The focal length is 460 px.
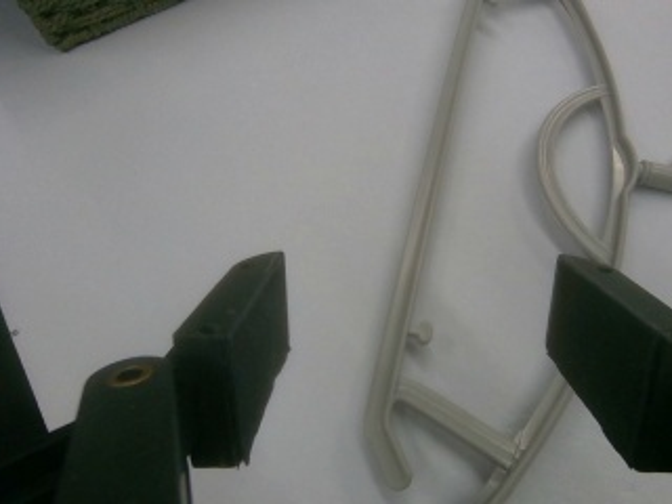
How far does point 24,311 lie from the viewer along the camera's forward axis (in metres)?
0.226

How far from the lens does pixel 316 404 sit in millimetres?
190

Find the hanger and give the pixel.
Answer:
(435,190)

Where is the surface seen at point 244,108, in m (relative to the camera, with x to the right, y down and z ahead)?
(-0.054, -0.086, 0.279)

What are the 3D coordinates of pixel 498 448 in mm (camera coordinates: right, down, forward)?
(63, 76, 170)

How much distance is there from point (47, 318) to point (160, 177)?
0.289 ft

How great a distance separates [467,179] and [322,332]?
11.1 cm

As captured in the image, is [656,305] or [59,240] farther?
[59,240]

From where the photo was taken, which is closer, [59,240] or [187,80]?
[59,240]

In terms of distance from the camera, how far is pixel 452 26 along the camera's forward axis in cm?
30.0

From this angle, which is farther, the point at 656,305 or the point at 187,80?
the point at 187,80

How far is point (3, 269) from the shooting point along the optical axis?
0.239 metres

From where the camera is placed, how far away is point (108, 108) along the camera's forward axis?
0.289 m

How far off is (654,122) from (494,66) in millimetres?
98

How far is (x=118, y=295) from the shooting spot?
0.225 meters

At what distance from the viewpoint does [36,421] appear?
0.200 m

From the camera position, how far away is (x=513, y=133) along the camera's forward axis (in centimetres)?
24.9

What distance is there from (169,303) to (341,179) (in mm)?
105
